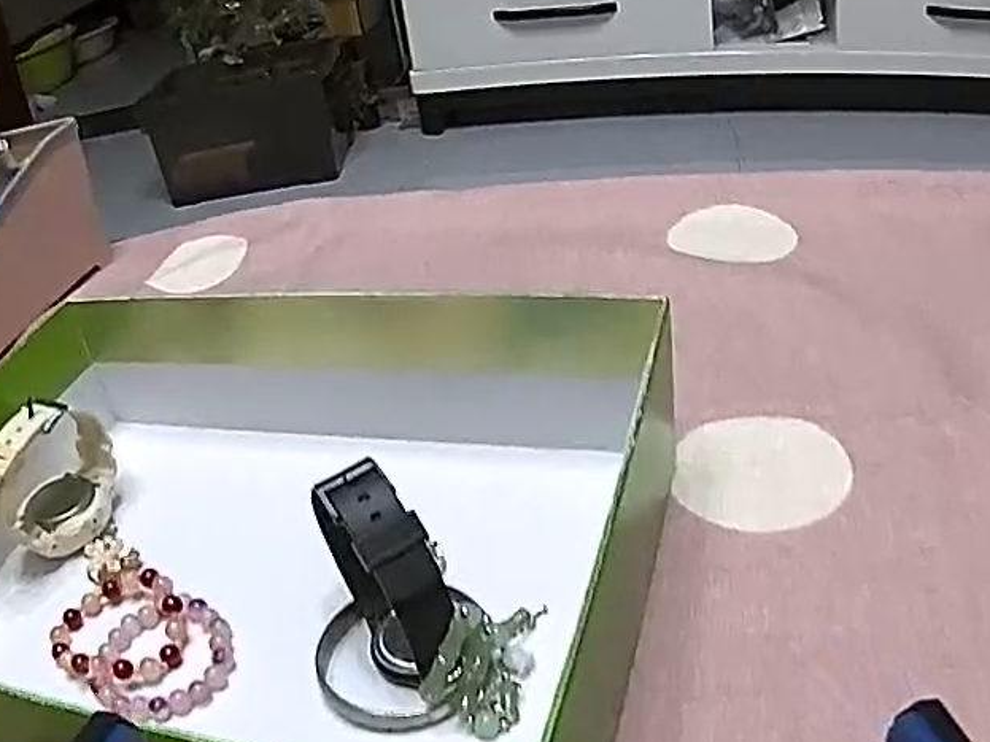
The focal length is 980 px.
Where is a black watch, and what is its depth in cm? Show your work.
Position in the image: (382, 545)
Edges: (344, 471), (434, 659)
Size in the image = sqrt((434 - 344)^2 + (659 - 471)^2) = 208 px
Actual size ≈ 6.4 cm
Distance = focal length * actual size / size in the image = 980 * 6.4 / 208 = 30.2 cm
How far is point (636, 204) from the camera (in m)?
0.564
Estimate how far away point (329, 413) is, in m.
0.415
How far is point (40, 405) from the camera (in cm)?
37.2
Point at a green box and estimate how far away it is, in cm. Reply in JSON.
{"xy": [488, 388], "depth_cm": 38.5}
